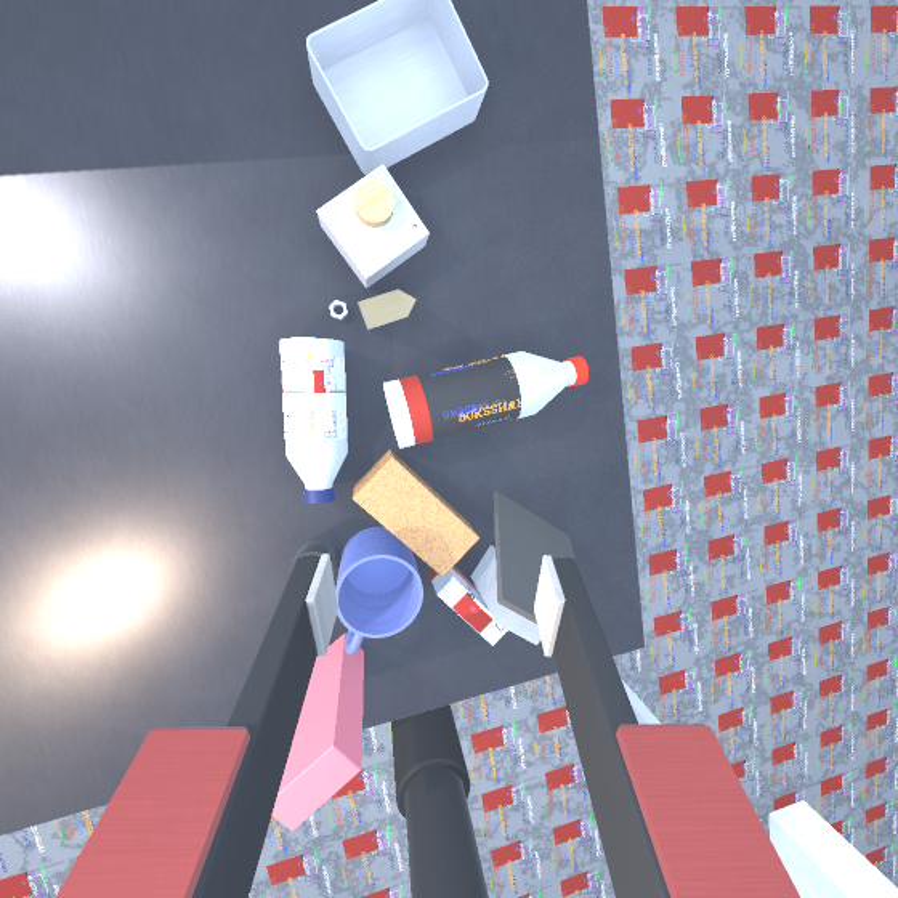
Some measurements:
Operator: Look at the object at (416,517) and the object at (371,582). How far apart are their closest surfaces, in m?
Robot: 0.005
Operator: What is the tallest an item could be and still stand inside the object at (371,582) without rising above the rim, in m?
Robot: 0.079
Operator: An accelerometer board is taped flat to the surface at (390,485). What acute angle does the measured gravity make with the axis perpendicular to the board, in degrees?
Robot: 0
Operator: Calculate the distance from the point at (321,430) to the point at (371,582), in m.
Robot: 0.187
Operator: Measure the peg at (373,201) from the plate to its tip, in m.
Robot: 0.012
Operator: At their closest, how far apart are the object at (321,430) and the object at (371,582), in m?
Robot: 0.050
